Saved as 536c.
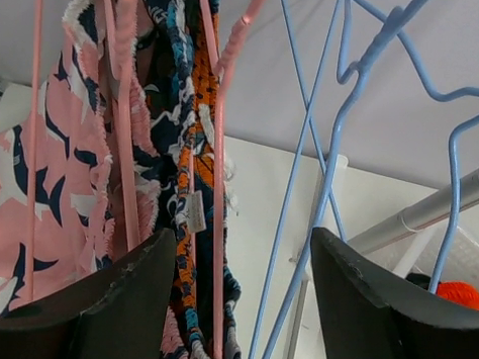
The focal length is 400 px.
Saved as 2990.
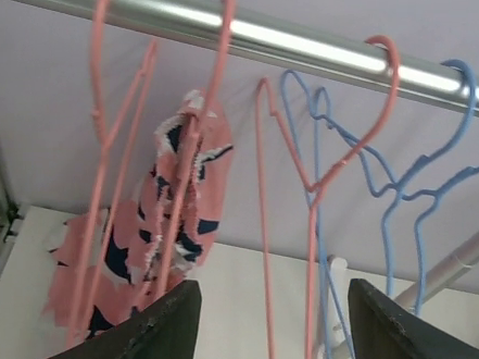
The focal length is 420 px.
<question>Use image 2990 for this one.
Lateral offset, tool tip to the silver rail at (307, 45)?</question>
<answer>right: 1.6 centimeters</answer>
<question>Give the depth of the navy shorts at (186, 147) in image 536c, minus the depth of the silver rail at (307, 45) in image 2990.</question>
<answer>5.4 centimeters</answer>
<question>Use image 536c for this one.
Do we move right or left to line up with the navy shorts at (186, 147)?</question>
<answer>left</answer>
